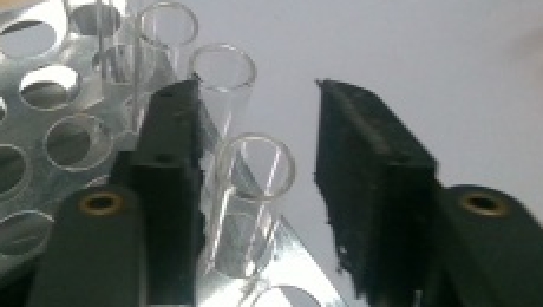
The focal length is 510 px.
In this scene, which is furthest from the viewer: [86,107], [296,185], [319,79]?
[319,79]

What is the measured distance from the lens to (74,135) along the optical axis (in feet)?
0.461

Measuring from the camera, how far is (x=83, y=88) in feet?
0.495

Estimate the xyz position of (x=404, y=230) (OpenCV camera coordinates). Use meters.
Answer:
(0.020, 0.012, 0.085)

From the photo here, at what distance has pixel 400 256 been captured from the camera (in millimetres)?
86

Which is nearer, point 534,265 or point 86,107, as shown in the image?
point 534,265

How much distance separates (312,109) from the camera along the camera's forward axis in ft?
0.858

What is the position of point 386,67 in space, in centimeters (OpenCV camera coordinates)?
(6.2, -4.8, 28.8)

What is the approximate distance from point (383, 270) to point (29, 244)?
0.084 m

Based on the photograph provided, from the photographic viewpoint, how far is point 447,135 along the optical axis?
267 millimetres

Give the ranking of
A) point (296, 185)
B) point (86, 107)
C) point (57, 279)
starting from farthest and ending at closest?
point (296, 185) → point (86, 107) → point (57, 279)

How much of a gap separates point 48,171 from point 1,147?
1.6cm

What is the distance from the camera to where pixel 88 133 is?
0.142 meters

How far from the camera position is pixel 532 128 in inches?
11.02

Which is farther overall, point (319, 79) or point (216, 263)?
point (319, 79)

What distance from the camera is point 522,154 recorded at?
26.9 cm

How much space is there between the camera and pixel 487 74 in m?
0.299

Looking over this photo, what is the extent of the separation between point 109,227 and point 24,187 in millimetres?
76

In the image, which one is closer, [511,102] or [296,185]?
[296,185]

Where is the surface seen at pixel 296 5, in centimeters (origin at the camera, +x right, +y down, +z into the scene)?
(1.4, -8.9, 30.6)

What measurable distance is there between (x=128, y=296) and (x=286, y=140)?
194 millimetres

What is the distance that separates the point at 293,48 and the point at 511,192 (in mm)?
127

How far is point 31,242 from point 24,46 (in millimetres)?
69
